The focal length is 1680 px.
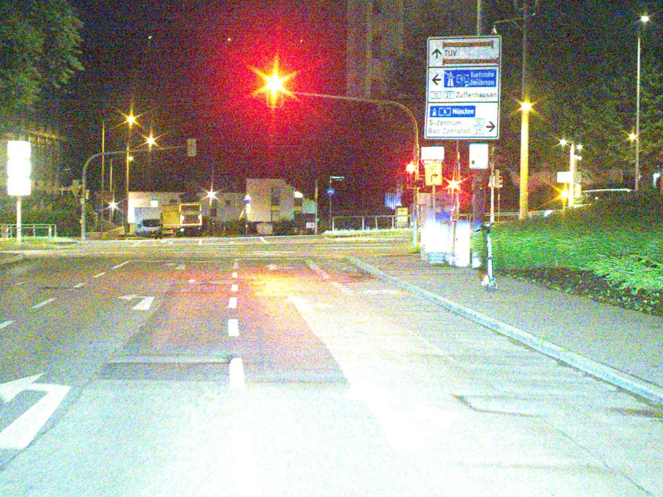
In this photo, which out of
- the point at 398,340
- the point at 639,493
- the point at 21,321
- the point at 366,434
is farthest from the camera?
the point at 21,321

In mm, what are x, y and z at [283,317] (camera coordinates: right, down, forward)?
(-663, 948, 23183)

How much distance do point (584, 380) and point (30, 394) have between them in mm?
5418

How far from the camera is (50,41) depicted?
39102mm

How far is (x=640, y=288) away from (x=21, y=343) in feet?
40.4

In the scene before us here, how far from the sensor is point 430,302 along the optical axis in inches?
1100

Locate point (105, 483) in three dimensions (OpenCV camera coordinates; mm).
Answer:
(-1227, 1266, 9134)

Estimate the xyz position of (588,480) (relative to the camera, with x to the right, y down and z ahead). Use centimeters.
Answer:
(149, 134, 968)

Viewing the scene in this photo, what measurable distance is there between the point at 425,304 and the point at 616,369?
10.9 metres

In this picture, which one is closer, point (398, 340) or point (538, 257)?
point (398, 340)

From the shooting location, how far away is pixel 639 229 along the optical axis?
31146mm

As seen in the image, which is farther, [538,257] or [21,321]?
[538,257]

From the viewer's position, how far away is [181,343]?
740 inches

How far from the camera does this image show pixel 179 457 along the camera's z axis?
10250 mm

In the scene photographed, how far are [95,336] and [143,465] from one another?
941cm

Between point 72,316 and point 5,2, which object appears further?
point 5,2

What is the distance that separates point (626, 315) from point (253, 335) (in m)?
6.43

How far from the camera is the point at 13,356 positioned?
55.2 ft

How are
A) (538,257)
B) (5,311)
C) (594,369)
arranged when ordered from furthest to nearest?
(538,257) → (5,311) → (594,369)

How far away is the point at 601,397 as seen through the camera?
569 inches

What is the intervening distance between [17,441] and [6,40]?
94.7 feet

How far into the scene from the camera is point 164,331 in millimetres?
20074

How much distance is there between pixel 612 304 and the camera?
25415 millimetres
